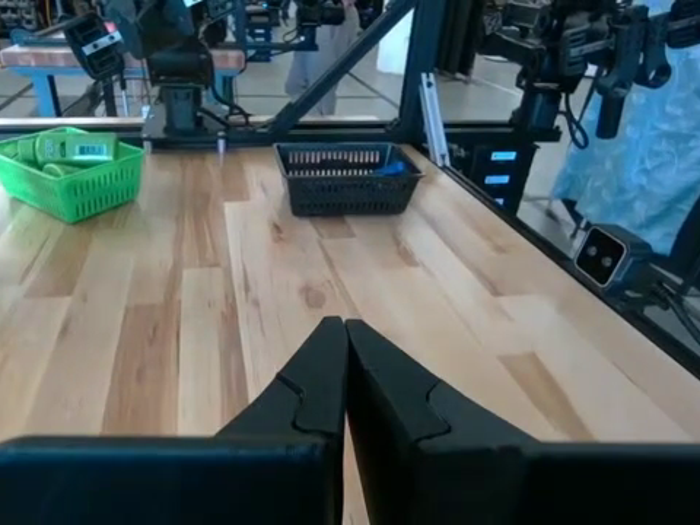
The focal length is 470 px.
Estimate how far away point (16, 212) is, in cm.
51.5
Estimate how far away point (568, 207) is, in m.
2.706
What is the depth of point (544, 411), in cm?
30.3
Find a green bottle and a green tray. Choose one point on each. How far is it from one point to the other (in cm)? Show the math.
Green bottle: pixel (53, 148), depth ≈ 50.0 cm
Green tray: pixel (79, 196), depth ≈ 48.5 cm
Offset in the image plane ≈ 6.4 cm
Depth offset = 50.0 - 48.5 = 1.5 cm
Straight-line distance = √(offset in the image plane² + depth offset²) = √(6.4² + 1.5²) = 6.6 cm
